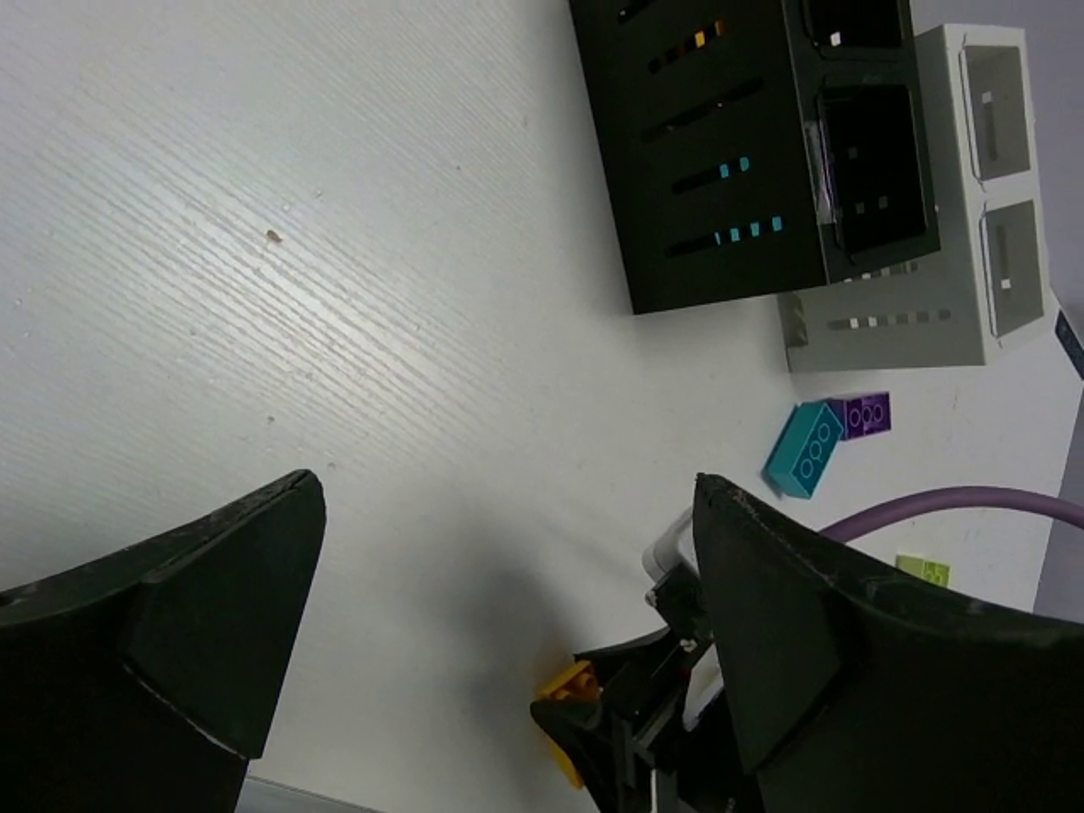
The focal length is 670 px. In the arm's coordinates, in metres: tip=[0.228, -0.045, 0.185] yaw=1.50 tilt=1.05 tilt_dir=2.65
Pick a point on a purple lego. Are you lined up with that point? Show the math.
Purple lego: pixel (864, 414)
Spot straight below the gripper: (286, 458)
Offset right in the image ~ 0.423 m
Offset up in the image ~ 0.027 m
Image right, in the arm's axes = (cos(yaw), sin(yaw)) = (cos(1.50), sin(1.50)) = (0.071, 0.997)
Image up, in the arm's axes = (-sin(yaw), cos(yaw)) = (-0.997, 0.071)
Move = offset right * image right + offset up * image up = 0.423 * (0.071, 0.997) + 0.027 * (-0.997, 0.071) = (0.003, 0.424) m
Target = tip + move = (0.228, -0.045) + (0.003, 0.424) = (0.231, 0.379) m
Length of the move = sqrt(0.003**2 + 0.424**2) = 0.424 m
Lined up (within 0.02 m)? 0.424 >= 0.02, so no
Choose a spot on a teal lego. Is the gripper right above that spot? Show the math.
Teal lego: pixel (800, 458)
Spot straight below the gripper: (286, 458)
Offset right in the image ~ 0.343 m
Offset up in the image ~ -0.006 m
Image right, in the arm's axes = (cos(yaw), sin(yaw)) = (cos(1.50), sin(1.50)) = (0.071, 0.997)
Image up, in the arm's axes = (-sin(yaw), cos(yaw)) = (-0.997, 0.071)
Move = offset right * image right + offset up * image up = 0.343 * (0.071, 0.997) + (-0.006) * (-0.997, 0.071) = (0.030, 0.342) m
Target = tip + move = (0.228, -0.045) + (0.030, 0.342) = (0.258, 0.297) m
Length of the move = sqrt(0.030**2 + 0.342**2) = 0.343 m
Lined up (within 0.02 m)? 0.343 >= 0.02, so no
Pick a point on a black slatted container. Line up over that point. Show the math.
Black slatted container: pixel (763, 127)
Spot straight below the gripper: (286, 458)
Offset right in the image ~ 0.175 m
Offset up in the image ~ 0.151 m
Image right, in the arm's axes = (cos(yaw), sin(yaw)) = (cos(1.50), sin(1.50)) = (0.071, 0.997)
Image up, in the arm's axes = (-sin(yaw), cos(yaw)) = (-0.997, 0.071)
Move = offset right * image right + offset up * image up = 0.175 * (0.071, 0.997) + 0.151 * (-0.997, 0.071) = (-0.138, 0.185) m
Target = tip + move = (0.228, -0.045) + (-0.138, 0.185) = (0.090, 0.140) m
Length of the move = sqrt((-0.138)**2 + 0.185**2) = 0.231 m
Lined up already (within 0.02 m)? 0.231 >= 0.02, so no
